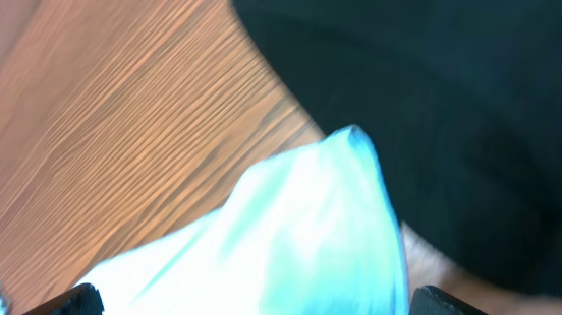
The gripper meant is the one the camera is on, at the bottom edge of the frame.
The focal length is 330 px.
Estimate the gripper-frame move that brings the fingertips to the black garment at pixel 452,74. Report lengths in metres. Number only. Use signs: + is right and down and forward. (+0.07, -0.06, +0.06)
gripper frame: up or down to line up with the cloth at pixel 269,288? down
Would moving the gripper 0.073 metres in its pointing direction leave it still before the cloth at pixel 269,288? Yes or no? no
